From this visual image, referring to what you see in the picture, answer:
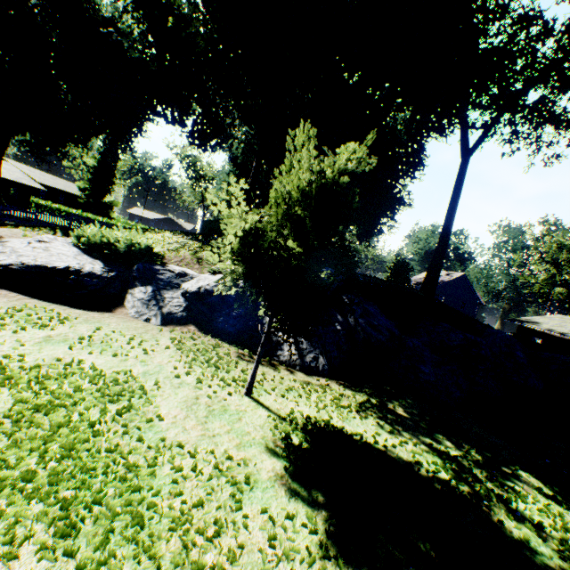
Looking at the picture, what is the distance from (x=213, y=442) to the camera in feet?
13.2

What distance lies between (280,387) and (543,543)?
4.61 m

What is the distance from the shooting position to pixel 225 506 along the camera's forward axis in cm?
306

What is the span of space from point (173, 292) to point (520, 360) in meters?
14.7

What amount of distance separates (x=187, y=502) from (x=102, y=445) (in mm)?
1284

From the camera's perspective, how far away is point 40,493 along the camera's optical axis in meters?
2.59

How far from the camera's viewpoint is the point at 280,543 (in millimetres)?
2846

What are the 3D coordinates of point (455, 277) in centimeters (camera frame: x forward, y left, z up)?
(5512, -3299, 146)

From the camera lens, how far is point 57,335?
5738 millimetres

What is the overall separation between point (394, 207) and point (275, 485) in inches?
1295

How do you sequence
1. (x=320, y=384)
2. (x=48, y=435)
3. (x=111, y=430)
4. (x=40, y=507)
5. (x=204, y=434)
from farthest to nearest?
(x=320, y=384) > (x=204, y=434) > (x=111, y=430) > (x=48, y=435) > (x=40, y=507)

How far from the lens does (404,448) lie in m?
5.39

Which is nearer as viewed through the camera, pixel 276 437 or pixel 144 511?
pixel 144 511

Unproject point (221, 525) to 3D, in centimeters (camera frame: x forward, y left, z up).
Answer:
(284, 63, -239)

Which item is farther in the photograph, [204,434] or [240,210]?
[240,210]

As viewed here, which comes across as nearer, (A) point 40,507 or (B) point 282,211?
(A) point 40,507

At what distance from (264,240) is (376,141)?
29207 mm

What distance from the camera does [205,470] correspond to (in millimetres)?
3498

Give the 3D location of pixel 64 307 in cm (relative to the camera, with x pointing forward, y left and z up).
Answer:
(725, 561, -58)

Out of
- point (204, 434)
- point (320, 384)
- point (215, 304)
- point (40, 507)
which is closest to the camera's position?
point (40, 507)

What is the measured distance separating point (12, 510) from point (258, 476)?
240 cm

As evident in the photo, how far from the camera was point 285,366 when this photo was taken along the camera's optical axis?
25.5 feet

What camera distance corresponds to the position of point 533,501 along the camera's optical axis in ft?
15.9
